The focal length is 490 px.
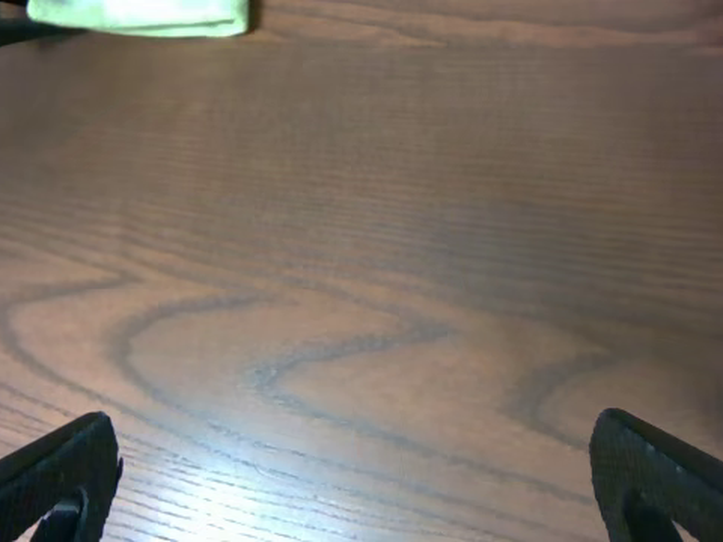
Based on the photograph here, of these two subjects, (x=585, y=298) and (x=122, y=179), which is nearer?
(x=585, y=298)

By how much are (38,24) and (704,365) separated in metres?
0.460

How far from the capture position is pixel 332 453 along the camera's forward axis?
0.255 meters

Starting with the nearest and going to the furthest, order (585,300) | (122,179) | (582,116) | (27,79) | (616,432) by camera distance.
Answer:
(616,432) < (585,300) < (582,116) < (122,179) < (27,79)

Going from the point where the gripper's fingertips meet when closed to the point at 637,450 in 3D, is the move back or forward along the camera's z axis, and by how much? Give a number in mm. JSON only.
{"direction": "back", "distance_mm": 17}

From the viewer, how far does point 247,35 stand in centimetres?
33.5

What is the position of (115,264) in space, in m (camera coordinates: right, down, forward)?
(-0.157, -0.004, 0.305)

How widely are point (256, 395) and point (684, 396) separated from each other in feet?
0.704

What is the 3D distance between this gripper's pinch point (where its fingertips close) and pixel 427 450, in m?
0.167

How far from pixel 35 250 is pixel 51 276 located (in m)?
0.025

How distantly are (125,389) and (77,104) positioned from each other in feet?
0.691

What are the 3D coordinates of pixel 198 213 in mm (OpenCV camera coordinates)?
(-103, -37, 305)

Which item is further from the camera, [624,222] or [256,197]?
[256,197]

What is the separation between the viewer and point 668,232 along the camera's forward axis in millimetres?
256

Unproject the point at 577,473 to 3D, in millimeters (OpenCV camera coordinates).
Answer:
(103, 96, 235)

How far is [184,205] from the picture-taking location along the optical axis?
0.308 meters

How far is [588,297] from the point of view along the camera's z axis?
0.254 m

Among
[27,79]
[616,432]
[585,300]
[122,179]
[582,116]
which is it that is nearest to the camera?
[616,432]

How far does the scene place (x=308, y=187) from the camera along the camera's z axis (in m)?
0.297

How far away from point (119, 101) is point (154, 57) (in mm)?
40

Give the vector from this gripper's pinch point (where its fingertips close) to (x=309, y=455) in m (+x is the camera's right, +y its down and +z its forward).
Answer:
(-0.024, 0.063, 0.162)

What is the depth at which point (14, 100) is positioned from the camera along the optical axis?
35.6 cm

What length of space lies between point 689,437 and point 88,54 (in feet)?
1.467

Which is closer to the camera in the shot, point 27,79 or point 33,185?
point 33,185

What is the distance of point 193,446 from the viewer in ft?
0.878

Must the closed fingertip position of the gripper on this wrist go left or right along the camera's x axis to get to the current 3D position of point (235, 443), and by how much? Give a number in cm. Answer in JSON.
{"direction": "left", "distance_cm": 6.6}

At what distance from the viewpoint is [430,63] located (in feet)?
1.002
